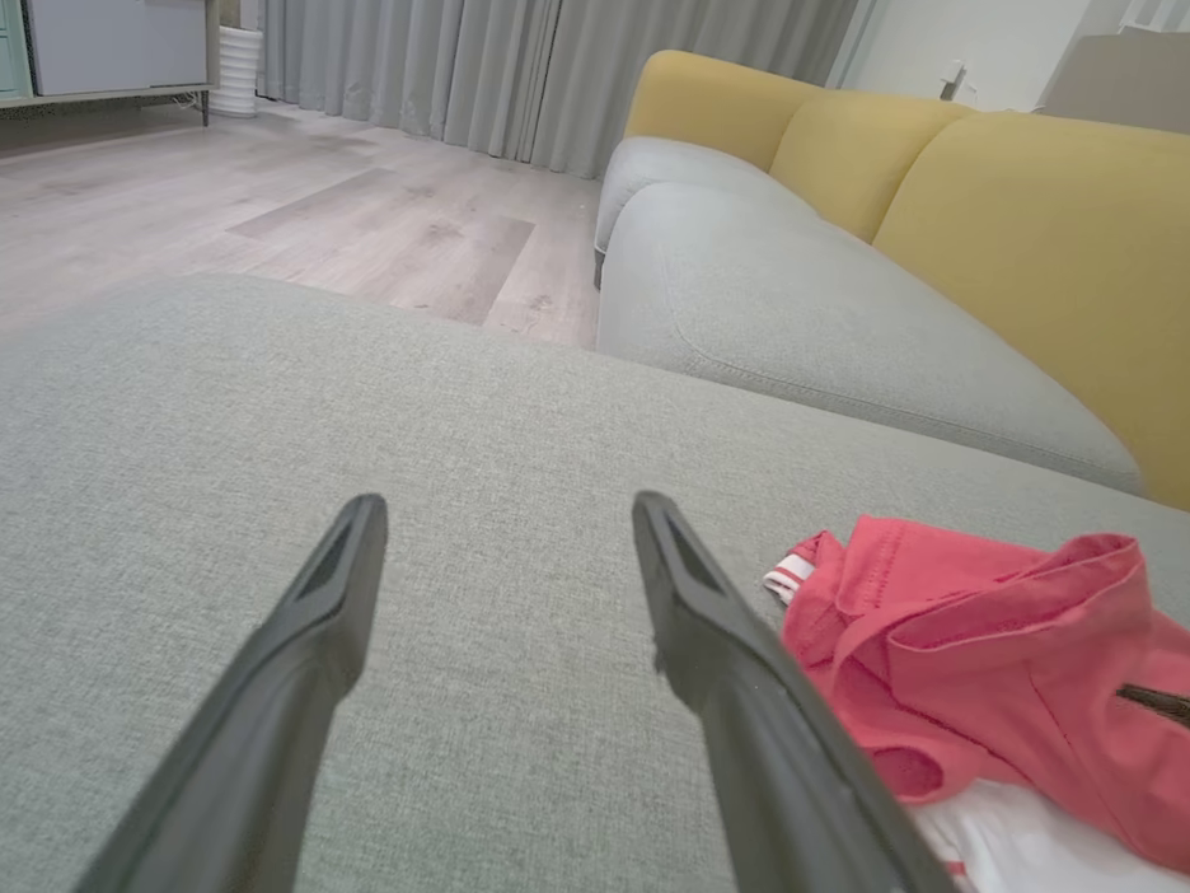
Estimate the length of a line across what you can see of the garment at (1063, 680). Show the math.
Real size ≈ 8.6 cm
Edges: (1036, 793), (1100, 534)
Size in pixels = √((1100 - 1036)² + (793 - 534)²) = 267 px
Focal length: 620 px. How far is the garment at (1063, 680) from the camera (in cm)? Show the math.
Distance from the camera = focal length × real size / size in pixels = 620 × 8.6 / 267 = 20.0 cm
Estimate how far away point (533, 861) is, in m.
0.166
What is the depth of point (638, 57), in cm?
313.8
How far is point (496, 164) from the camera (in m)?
3.196
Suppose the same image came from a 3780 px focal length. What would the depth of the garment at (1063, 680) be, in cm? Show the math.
Distance from the camera = focal length × real size / size in pixels = 3780 × 8.6 / 267 = 121.8 cm
